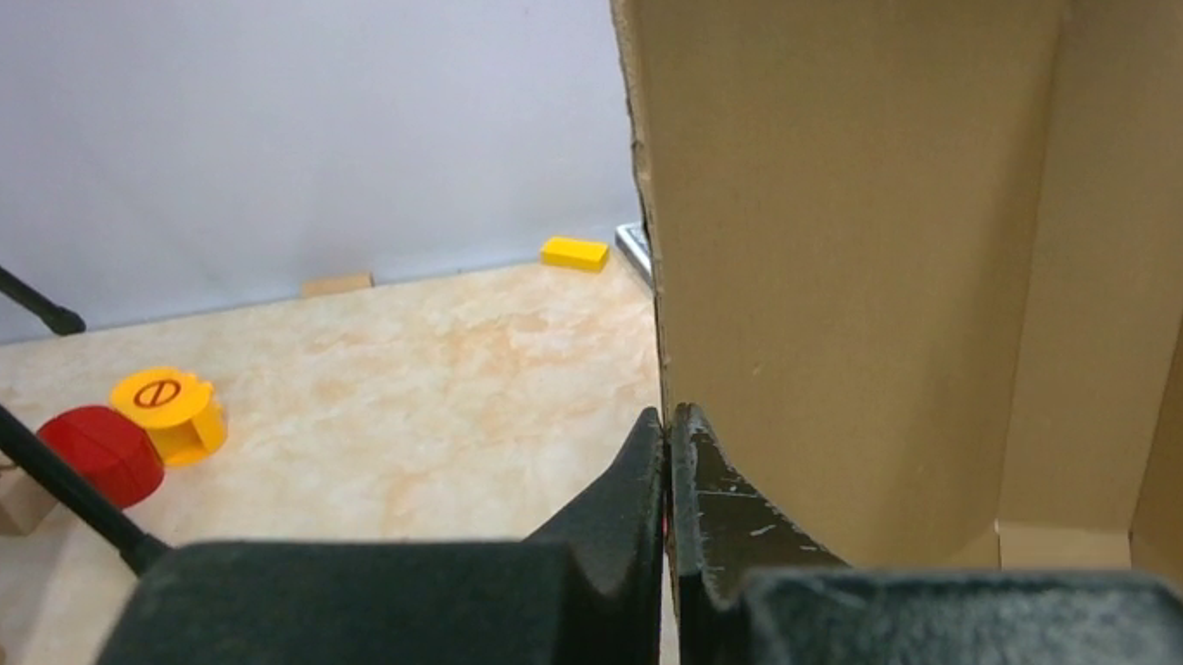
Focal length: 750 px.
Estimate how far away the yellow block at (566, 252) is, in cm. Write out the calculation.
Real span ≈ 5.4 cm
Edges: (541, 249), (606, 258)
Span in the image = √((606 − 541)² + (258 − 249)²) = 66 px
Depth = focal length × real span / span in the image = 750 × 5.4 / 66 = 61.4 cm
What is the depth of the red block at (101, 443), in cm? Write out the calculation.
Real span ≈ 6.6 cm
Edges: (66, 411), (152, 491)
Span in the image = √((152 − 66)² + (491 − 411)²) = 117 px
Depth = focal length × real span / span in the image = 750 × 6.6 / 117 = 42.3 cm
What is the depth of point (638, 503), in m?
0.095
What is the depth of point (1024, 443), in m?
0.327
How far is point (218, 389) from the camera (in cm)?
47.8
